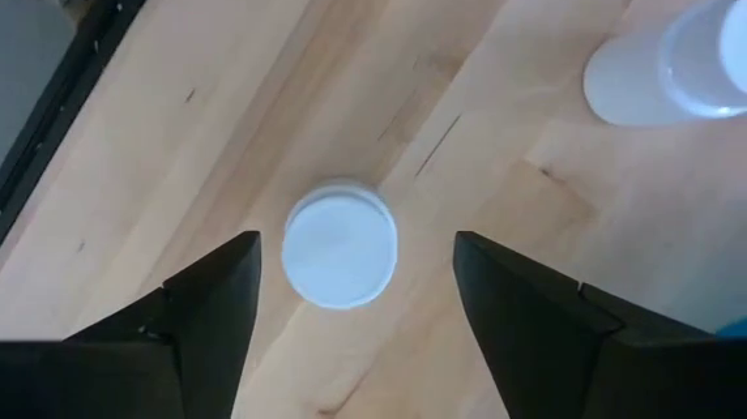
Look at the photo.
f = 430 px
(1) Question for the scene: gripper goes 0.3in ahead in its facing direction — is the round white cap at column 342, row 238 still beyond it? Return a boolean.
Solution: True
